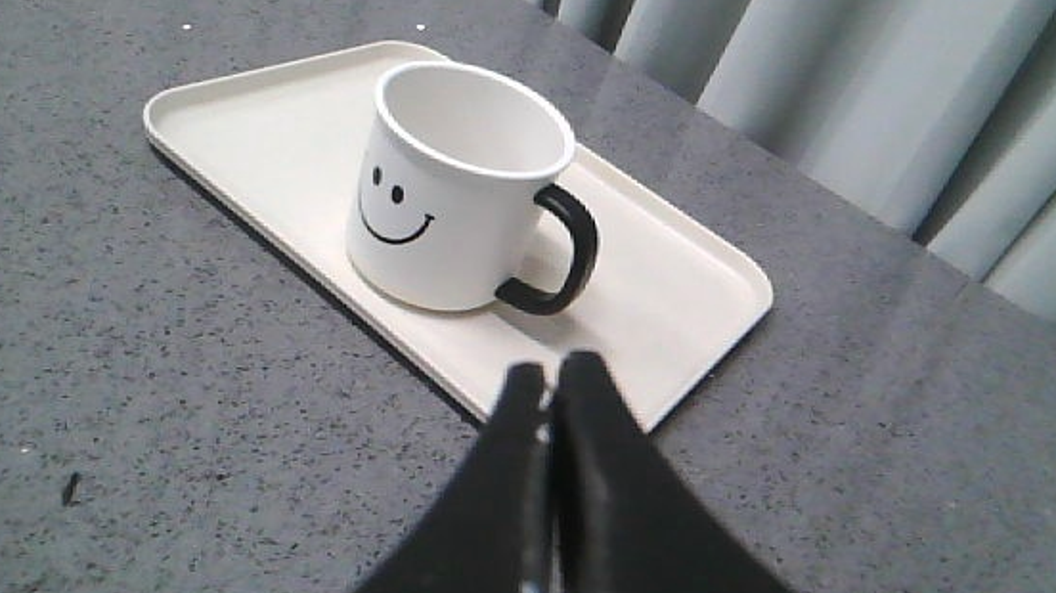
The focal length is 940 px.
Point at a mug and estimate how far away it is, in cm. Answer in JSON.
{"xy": [488, 178], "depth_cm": 38.7}
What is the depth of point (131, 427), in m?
0.341
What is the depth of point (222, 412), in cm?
35.9
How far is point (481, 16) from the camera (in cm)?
74.2
